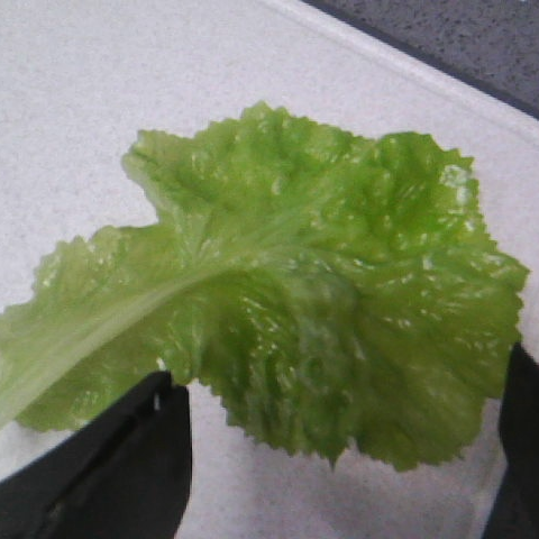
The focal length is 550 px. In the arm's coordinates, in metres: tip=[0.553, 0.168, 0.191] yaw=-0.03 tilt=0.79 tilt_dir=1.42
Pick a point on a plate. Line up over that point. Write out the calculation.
Plate: pixel (78, 75)
Where the gripper would land: (329, 431)
Gap right in the picture ≈ -0.088 m
Gap up in the picture ≈ 0.122 m
Picture right, in the arm's axes = (cos(yaw), sin(yaw)) = (cos(-0.03), sin(-0.03)) = (1.000, -0.030)
Picture up, in the arm's axes = (-sin(yaw), cos(yaw)) = (0.030, 1.000)
Move = gap right × picture right + gap up × picture up = -0.088 × (1.000, -0.030) + 0.122 × (0.030, 1.000) = (-0.084, 0.125) m
Target = tip + move = (0.553, 0.168) + (-0.084, 0.125) = (0.469, 0.293) m
Distance to move = √((-0.084)² + 0.125²) = 0.151 m
Lined up to begin with (within 0.02 m)? 0.151 ≥ 0.02, so no
